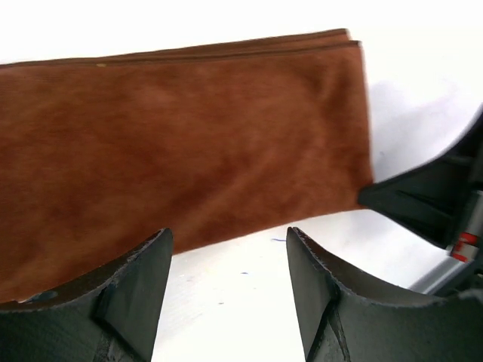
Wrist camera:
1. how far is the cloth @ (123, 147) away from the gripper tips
Right now, the cloth @ (123, 147) is 4.0 inches from the gripper tips.
